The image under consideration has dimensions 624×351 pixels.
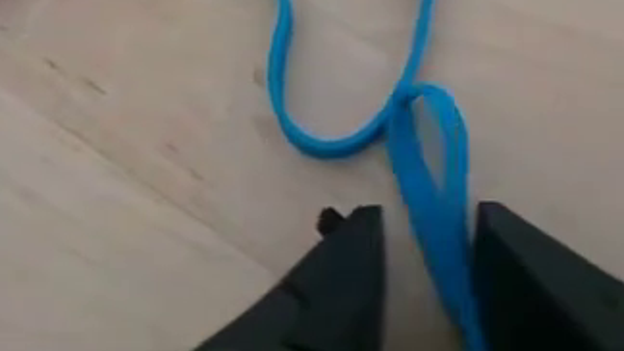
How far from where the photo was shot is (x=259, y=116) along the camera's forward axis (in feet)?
0.309

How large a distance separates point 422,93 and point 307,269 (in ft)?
0.108

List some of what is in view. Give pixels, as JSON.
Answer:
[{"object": "blue band", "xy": [322, 2]}]

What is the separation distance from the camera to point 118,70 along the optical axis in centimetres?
9.6

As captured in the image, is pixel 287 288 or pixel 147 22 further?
pixel 147 22

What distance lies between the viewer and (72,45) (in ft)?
0.326

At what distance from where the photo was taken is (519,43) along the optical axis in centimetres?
9.7

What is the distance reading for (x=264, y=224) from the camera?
0.296 ft

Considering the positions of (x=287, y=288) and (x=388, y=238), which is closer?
(x=287, y=288)

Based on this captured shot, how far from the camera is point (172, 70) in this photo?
0.096m

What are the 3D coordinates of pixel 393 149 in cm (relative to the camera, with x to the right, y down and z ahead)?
(1.3, -0.4, 9.5)

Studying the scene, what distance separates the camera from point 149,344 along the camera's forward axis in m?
0.091

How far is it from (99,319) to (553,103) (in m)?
0.074

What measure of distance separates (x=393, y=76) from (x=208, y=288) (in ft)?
0.138

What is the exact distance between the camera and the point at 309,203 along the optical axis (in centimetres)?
9.2

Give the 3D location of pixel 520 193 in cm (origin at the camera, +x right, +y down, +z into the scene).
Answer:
(3.2, 0.3, 9.2)
